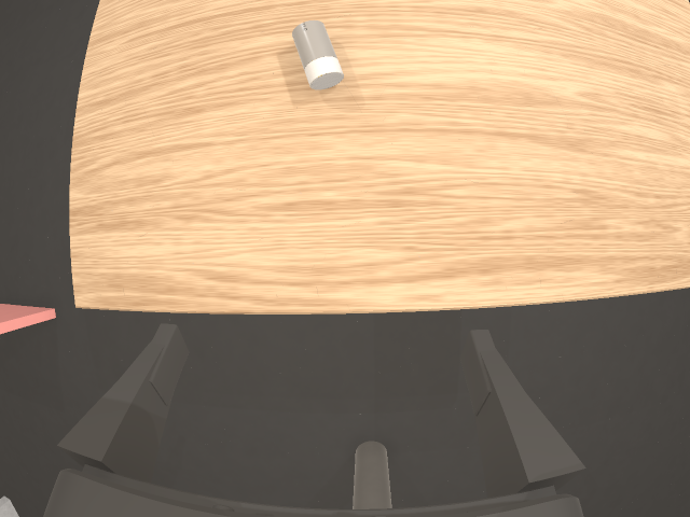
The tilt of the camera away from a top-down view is 5 degrees.
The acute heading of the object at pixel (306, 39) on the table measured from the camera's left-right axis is 72 degrees.
